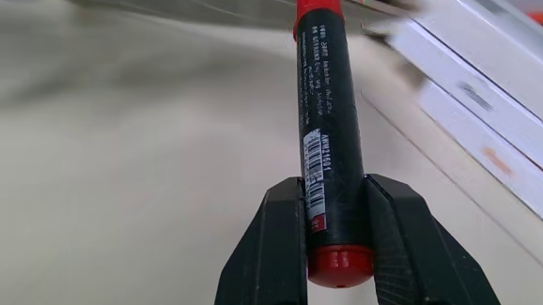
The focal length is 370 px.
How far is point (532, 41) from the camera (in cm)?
28.1
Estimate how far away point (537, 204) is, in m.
0.287
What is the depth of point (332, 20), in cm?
12.0
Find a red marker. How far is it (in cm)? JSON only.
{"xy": [341, 253], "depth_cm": 7.9}
